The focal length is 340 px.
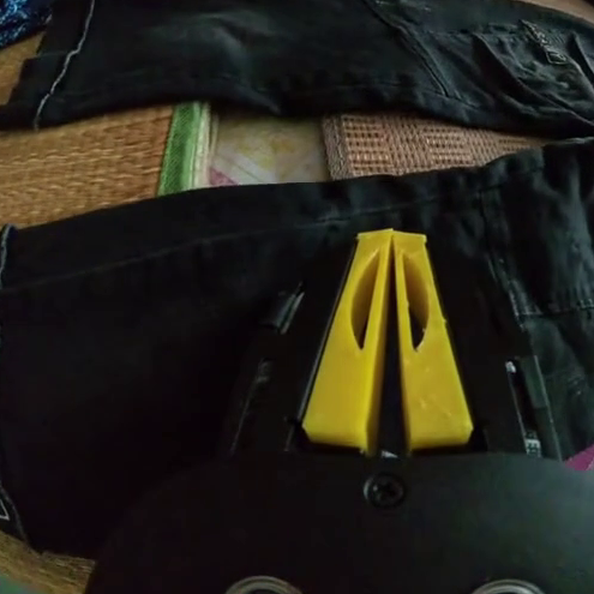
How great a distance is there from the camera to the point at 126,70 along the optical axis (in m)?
0.199

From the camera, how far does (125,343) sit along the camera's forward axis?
149 millimetres

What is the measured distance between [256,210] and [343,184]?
5.4cm

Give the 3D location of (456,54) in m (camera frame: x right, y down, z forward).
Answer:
(0.137, -0.222, 0.235)

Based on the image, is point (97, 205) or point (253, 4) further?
point (253, 4)

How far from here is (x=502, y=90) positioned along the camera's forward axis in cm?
22.6

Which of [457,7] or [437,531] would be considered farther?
[457,7]

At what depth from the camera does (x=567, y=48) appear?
260 mm

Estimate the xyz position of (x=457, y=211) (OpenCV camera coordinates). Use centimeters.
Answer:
(9.9, -5.2, 19.0)

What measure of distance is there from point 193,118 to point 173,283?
4.48 inches

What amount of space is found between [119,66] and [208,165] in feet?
0.358

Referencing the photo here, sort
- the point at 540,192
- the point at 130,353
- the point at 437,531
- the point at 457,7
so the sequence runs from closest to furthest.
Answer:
1. the point at 437,531
2. the point at 130,353
3. the point at 540,192
4. the point at 457,7

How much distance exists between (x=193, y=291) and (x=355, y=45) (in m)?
0.227

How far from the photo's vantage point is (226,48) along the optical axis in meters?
0.213

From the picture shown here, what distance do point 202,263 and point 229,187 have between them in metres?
0.044

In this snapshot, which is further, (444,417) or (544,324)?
(544,324)

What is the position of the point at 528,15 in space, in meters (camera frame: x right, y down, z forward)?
(0.281, -0.365, 0.265)

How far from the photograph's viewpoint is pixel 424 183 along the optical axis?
0.628 feet

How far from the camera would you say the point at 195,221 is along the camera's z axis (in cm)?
16.5

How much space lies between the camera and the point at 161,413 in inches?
5.69

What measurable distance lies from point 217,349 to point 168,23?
248 mm

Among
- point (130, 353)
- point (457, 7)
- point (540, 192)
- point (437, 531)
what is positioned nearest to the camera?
point (437, 531)

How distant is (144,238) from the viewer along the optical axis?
6.29 inches
